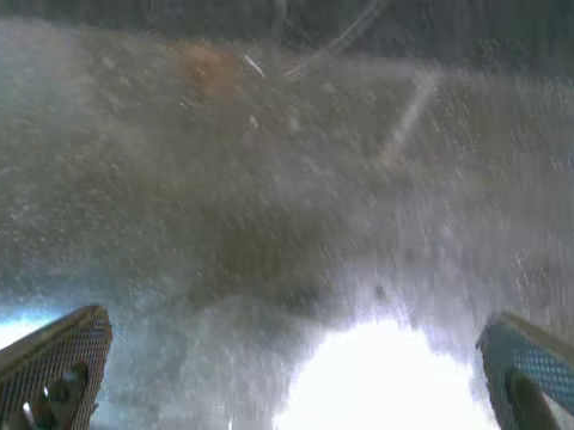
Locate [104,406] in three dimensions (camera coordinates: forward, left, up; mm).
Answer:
(271, 131, -138)

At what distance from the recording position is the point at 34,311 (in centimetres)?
28.8

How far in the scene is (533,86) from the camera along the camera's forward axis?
33.8 centimetres

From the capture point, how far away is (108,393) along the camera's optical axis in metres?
0.273

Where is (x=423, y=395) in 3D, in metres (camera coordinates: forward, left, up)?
(0.272, -0.095, -0.126)

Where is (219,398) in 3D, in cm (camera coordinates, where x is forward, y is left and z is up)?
(27.2, 4.8, -13.0)

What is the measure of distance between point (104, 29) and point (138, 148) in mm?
130

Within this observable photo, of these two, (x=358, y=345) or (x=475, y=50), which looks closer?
(x=358, y=345)

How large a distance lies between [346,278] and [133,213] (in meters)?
0.177

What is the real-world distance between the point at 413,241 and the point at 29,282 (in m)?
0.301

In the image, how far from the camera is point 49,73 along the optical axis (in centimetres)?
34.5

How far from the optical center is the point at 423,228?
0.305 m

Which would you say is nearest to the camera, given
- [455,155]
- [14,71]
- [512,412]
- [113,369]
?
[512,412]

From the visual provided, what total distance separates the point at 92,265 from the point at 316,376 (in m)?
0.190

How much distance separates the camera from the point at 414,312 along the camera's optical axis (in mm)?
287

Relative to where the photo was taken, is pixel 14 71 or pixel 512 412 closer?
pixel 512 412

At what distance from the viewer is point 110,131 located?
0.329 m

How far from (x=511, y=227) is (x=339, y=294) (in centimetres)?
14.4

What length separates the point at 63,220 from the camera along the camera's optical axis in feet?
1.010

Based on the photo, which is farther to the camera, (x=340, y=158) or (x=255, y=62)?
(x=255, y=62)

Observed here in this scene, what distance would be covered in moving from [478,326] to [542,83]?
0.218 meters

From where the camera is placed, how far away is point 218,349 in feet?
0.921

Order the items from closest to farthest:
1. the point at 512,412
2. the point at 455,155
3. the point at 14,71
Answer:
1. the point at 512,412
2. the point at 455,155
3. the point at 14,71
